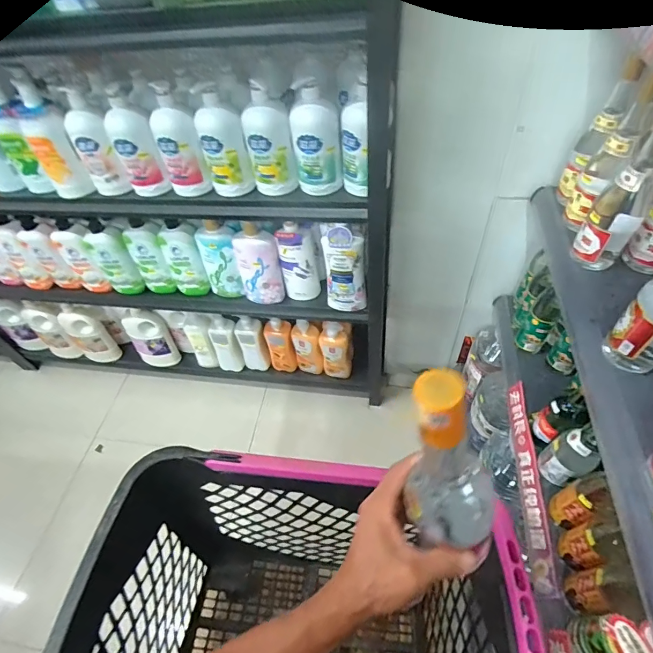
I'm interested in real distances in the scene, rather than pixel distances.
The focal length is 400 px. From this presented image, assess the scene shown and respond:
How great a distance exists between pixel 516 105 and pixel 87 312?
139.0cm

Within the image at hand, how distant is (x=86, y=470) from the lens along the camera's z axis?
1476 millimetres

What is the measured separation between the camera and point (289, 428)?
4.850ft

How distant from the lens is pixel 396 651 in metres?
0.842

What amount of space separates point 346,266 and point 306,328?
368 mm

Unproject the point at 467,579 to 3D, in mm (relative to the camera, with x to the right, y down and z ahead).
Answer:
(227, 409, 648)

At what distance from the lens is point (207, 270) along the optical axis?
111.5 centimetres

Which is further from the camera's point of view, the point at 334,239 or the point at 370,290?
the point at 370,290

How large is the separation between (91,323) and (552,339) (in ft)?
4.620

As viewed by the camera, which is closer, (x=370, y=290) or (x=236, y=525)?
(x=236, y=525)

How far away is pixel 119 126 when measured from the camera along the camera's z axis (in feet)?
2.625

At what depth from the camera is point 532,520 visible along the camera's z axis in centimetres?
75.9

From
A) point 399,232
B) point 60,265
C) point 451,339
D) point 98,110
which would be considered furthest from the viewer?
point 451,339

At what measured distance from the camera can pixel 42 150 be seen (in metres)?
0.816

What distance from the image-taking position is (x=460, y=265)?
1105mm

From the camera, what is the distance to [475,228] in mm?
992

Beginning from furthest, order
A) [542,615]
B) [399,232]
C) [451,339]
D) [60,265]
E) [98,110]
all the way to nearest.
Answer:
[451,339], [60,265], [399,232], [98,110], [542,615]

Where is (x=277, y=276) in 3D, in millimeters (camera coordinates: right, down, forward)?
(-131, -134, 1085)

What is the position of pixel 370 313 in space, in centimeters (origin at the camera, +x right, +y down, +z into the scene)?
(12.2, -3.6, 110.5)

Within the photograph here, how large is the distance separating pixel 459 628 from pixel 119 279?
1128 mm

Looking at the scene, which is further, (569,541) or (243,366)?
(243,366)

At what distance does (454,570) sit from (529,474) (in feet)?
1.848

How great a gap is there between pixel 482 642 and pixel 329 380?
3.072ft
